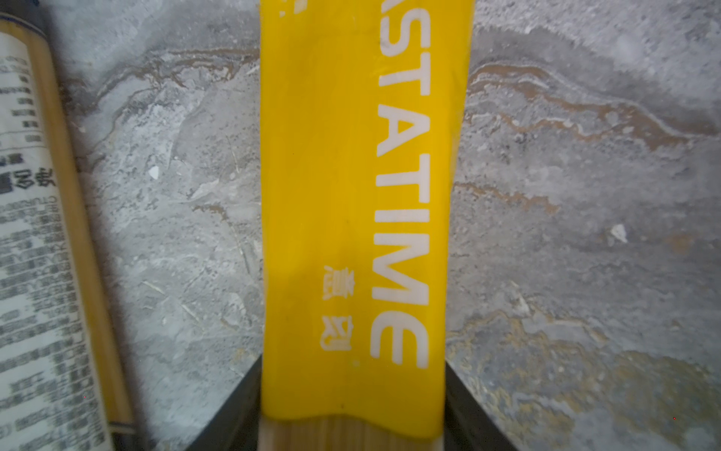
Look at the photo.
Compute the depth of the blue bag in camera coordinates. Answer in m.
blue bag not found
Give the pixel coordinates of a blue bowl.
no blue bowl in view
So how far away from us is the lone yellow PASTATIME bag in this picture? Answer in m.
0.076 meters
